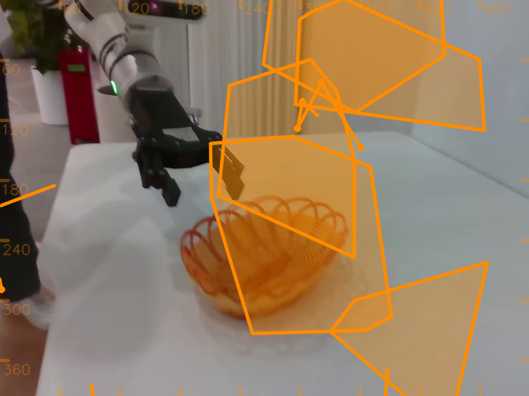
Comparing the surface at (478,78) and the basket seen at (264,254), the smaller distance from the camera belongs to the basket seen at (264,254).
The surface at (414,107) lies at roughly 0.965m from the camera.
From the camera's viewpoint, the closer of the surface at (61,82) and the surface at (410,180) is the surface at (410,180).
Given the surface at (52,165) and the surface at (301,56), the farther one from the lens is the surface at (52,165).
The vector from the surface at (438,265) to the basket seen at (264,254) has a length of 0.169m.
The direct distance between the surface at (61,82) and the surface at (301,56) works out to 1.982m.
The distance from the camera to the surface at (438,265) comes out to 0.488m.
